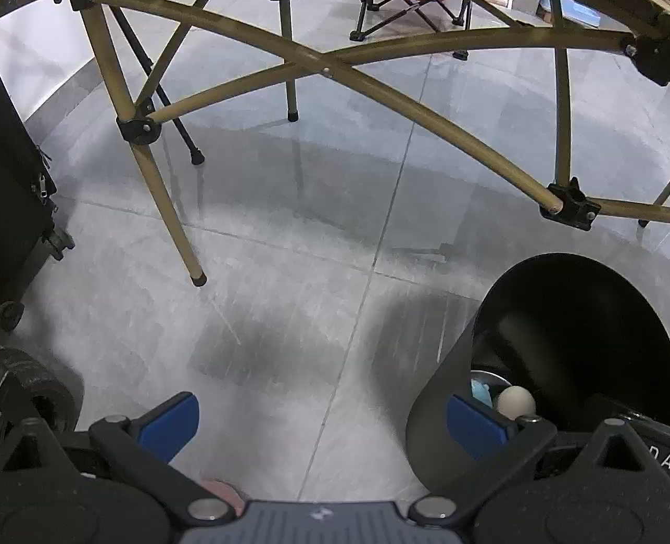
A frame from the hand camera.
What's the range from the camera to the spot at [296, 407]? Round it. Tell me briefly.
=> The depth is 49 centimeters.
What's the range from the camera to the ball @ [514, 402]? Round it. Tell me briefly.
=> The depth is 45 centimeters.
What's the range from the camera to the spot at [153, 29]? Round it. Tell me briefly.
=> The depth is 116 centimeters.
